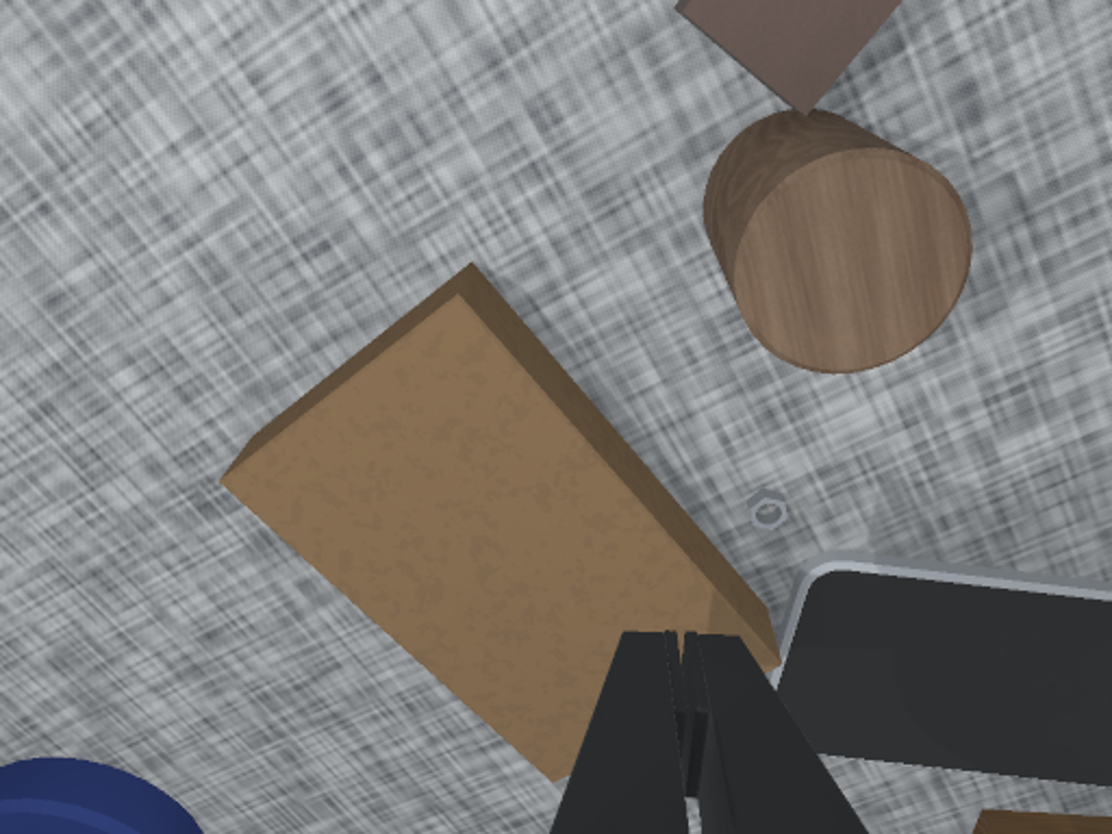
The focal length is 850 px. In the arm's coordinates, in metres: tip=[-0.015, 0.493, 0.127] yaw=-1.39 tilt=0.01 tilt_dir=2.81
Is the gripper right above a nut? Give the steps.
Nut: pixel (769, 517)
Spot straight below the gripper: (639, 364)
Error right in the picture ~ 0.039 m
Error up in the picture ~ -0.045 m
Picture right, in the arm's axes = (cos(yaw), sin(yaw)) = (cos(-1.39), sin(-1.39)) = (0.180, -0.984)
Picture up, in the arm's axes = (-sin(yaw), cos(yaw)) = (0.984, 0.180)
Move = error right * picture right + error up * picture up = 0.039 * (0.180, -0.984) + (-0.045) * (0.984, 0.180) = (-0.037, -0.046) m
Target = tip + move = (-0.015, 0.493) + (-0.037, -0.046) = (-0.052, 0.447) m
Distance to move = sqrt((-0.037)**2 + (-0.046)**2) = 0.059 m
Lined up (within 0.02 m)? 0.059 >= 0.02, so no
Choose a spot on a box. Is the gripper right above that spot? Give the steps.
Box: pixel (489, 517)
Spot straight below the gripper: (639, 364)
Error right in the picture ~ -0.036 m
Error up in the picture ~ -0.032 m
Picture right, in the arm's axes = (cos(yaw), sin(yaw)) = (cos(-1.39), sin(-1.39)) = (0.180, -0.984)
Picture up, in the arm's axes = (-sin(yaw), cos(yaw)) = (0.984, 0.180)
Move = error right * picture right + error up * picture up = -0.036 * (0.180, -0.984) + (-0.032) * (0.984, 0.180) = (-0.038, 0.030) m
Target = tip + move = (-0.015, 0.493) + (-0.038, 0.030) = (-0.053, 0.523) m
Distance to move = sqrt((-0.038)**2 + 0.030**2) = 0.048 m
Lined up (within 0.02 m)? 0.048 >= 0.02, so no
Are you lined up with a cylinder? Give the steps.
Cylinder: pixel (835, 242)
Spot straight below the gripper: (639, 364)
Error right in the picture ~ 0.029 m
Error up in the picture ~ 0.048 m
Picture right, in the arm's axes = (cos(yaw), sin(yaw)) = (cos(-1.39), sin(-1.39)) = (0.180, -0.984)
Picture up, in the arm's axes = (-sin(yaw), cos(yaw)) = (0.984, 0.180)
Move = error right * picture right + error up * picture up = 0.029 * (0.180, -0.984) + 0.048 * (0.984, 0.180) = (0.052, -0.020) m
Target = tip + move = (-0.015, 0.493) + (0.052, -0.020) = (0.037, 0.473) m
Distance to move = sqrt(0.052**2 + (-0.020)**2) = 0.056 m
Lined up (within 0.02 m)? 0.056 >= 0.02, so no
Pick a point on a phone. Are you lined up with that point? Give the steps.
Phone: pixel (950, 667)
Spot straight below the gripper: (639, 364)
Error right in the picture ~ 0.097 m
Error up in the picture ~ -0.091 m
Picture right, in the arm's axes = (cos(yaw), sin(yaw)) = (cos(-1.39), sin(-1.39)) = (0.180, -0.984)
Picture up, in the arm's axes = (-sin(yaw), cos(yaw)) = (0.984, 0.180)
Move = error right * picture right + error up * picture up = 0.097 * (0.180, -0.984) + (-0.091) * (0.984, 0.180) = (-0.072, -0.112) m
Target = tip + move = (-0.015, 0.493) + (-0.072, -0.112) = (-0.087, 0.381) m
Distance to move = sqrt((-0.072)**2 + (-0.112)**2) = 0.133 m
Lined up (within 0.02 m)? 0.133 >= 0.02, so no
